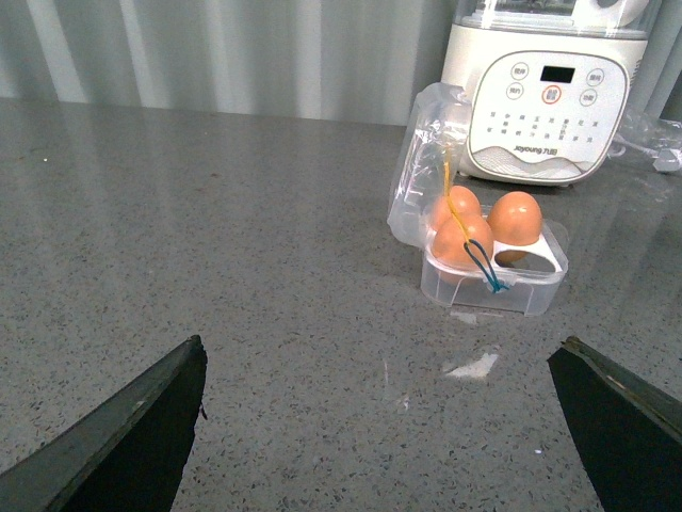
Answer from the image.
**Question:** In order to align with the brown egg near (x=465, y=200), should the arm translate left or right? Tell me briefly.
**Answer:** I'd say right.

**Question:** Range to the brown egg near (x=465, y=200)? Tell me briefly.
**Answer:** Depth: 33.0 centimetres.

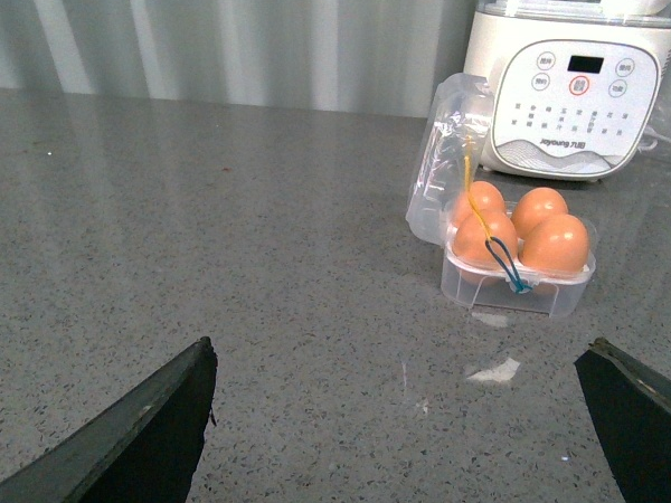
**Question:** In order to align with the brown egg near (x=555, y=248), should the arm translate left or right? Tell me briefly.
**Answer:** I'd say right.

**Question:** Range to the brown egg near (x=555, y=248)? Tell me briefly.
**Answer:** Depth: 29.3 centimetres.

